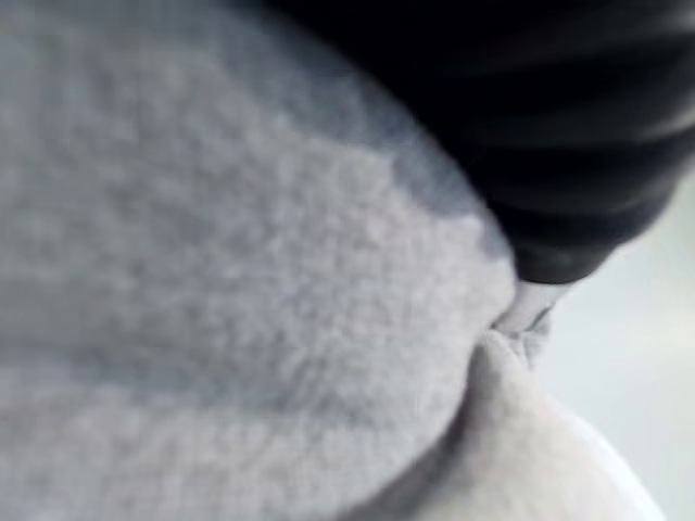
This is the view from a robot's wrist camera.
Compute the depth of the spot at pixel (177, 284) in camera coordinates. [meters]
0.040 meters
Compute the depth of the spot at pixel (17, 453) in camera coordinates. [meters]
0.033 meters
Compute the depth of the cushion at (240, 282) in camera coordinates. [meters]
0.043 meters
